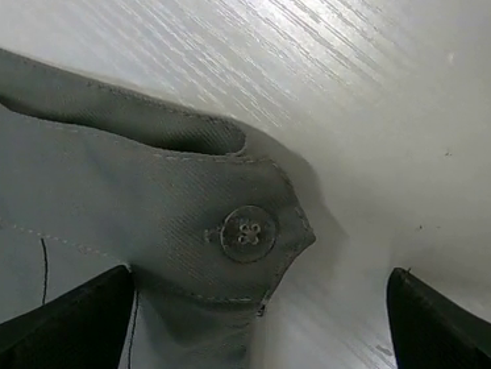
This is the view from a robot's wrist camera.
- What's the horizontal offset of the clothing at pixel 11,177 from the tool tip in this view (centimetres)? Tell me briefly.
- 7.9 cm to the left.
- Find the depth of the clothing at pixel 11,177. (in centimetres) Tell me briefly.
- Roughly 16.2 cm.
